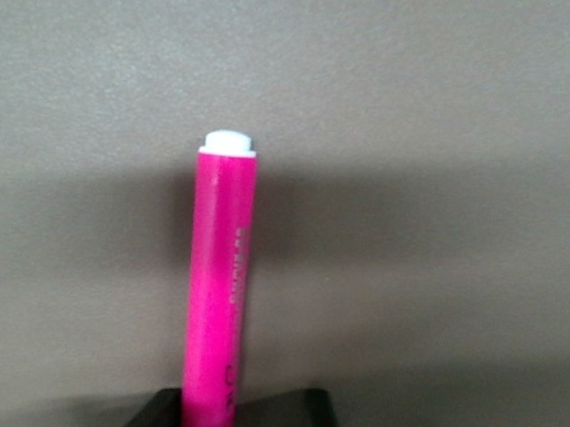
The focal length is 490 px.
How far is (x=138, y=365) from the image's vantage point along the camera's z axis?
143mm

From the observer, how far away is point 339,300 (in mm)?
143

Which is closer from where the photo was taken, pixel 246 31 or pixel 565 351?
pixel 246 31

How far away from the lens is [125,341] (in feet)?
0.460

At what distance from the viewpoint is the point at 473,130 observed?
0.132 m

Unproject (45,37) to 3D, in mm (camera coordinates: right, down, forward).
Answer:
(-59, -43, 119)

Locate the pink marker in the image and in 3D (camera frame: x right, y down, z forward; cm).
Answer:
(222, 287), at (-1.7, 2.0, 13.1)

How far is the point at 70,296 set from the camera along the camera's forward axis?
0.134m

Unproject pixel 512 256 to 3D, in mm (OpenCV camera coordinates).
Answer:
(64, 12, 140)

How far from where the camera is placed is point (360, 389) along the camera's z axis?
0.150m

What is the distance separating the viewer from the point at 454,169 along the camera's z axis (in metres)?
0.134

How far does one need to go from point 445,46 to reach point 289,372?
0.101 m

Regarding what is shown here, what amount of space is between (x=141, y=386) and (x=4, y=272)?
51 millimetres

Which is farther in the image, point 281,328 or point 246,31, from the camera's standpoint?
point 281,328

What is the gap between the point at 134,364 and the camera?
14.3 centimetres

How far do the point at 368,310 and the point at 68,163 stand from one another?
0.303ft

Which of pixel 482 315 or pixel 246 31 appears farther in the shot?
pixel 482 315

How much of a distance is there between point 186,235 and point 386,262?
57mm
